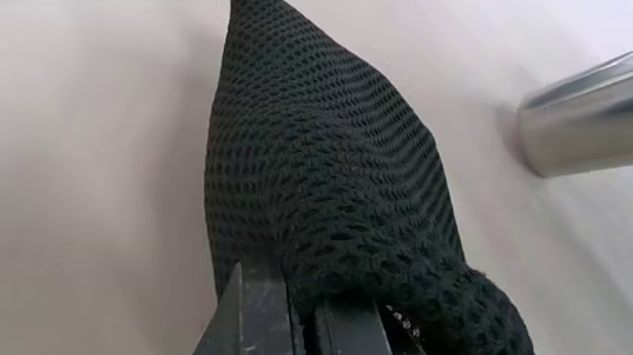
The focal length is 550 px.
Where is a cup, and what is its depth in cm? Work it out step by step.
Position in the image: (601, 118)
Edge pixels: (593, 68), (609, 167)
Span in pixels = sqrt((609 - 593)**2 + (167 - 68)**2) = 100 px
True span ~ 4.7 cm
Depth = focal length * true span / span in pixels = 550 * 4.7 / 100 = 25.9 cm
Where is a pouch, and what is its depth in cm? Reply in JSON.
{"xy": [328, 162], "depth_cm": 10.2}
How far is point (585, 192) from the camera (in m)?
0.284
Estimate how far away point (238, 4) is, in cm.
18.4
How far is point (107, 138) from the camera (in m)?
0.174
